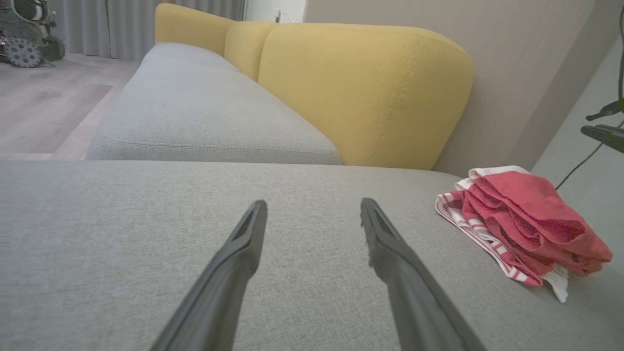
(1) Find the distance between the garment at (526, 219) and the camera. Answer in millimeters. Tell me briefly.
Solution: Estimated at 261 mm.
(2) Can you tell how far pixel (365, 96) is from the camera? Answer in millimeters. Answer in a sentence.
Solution: Its depth is about 642 mm.
(3) Based on this photo, what's the distance between pixel (365, 96) and the garment at (526, 219)? Answer in millimeters. Tell me briefly.
Solution: Estimated: 483 mm.
(4) At what distance from the camera does pixel (404, 319) appear? Answer in millimeters. Tell me briefly.
Solution: Close to 66 mm.
(5) Estimate depth: pixel (120, 317). Answer in millimeters. Tell me briefly.
Solution: Estimated at 134 mm.
(6) Verify: pixel (287, 315) has smaller depth from the camera than pixel (338, 191). True or false?
Solution: true
(7) Need the farther of pixel (422, 292) and pixel (541, 251) from the camera. Answer in a sentence.
Solution: Pixel (541, 251) is the more distant one.
